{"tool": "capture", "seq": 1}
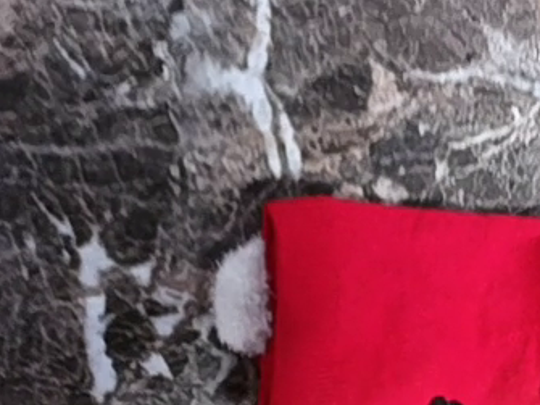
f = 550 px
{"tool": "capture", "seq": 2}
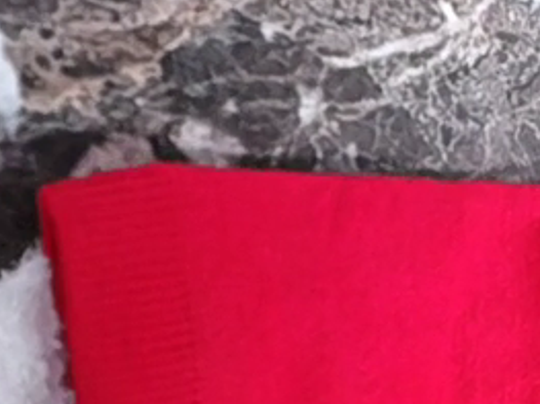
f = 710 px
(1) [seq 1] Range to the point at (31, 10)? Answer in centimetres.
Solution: 11.9 centimeters.
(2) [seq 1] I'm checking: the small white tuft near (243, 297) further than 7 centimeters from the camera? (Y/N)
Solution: Y.
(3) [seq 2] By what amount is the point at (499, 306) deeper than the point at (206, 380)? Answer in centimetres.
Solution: 3.5 centimeters.
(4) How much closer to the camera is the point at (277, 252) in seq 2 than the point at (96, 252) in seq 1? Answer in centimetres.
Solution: 2.1 centimeters.
